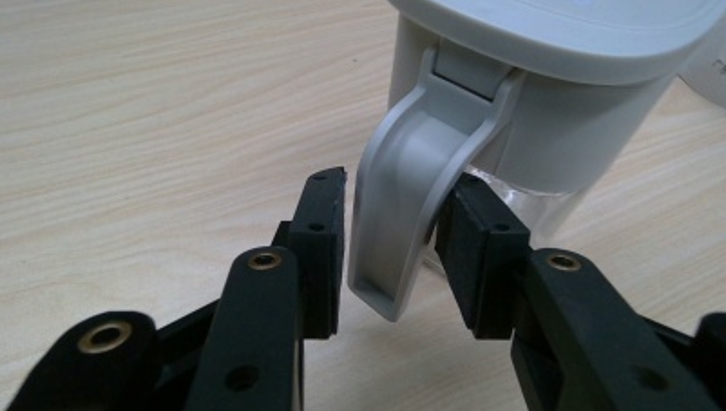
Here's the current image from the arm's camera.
which farther the surface at [102, 46] or the surface at [113, 191]: The surface at [102, 46].
the surface at [107, 102] distance to camera: 23 centimetres.
the surface at [449, 312] depth from viewpoint: 16 centimetres.
the surface at [361, 386] depth from viewpoint: 14 centimetres.
the surface at [580, 165] depth value: 12 centimetres.
measured depth of the surface at [632, 267]: 17 centimetres.
3D dist the surface at [102, 46] to the surface at [449, 312]: 29 centimetres.
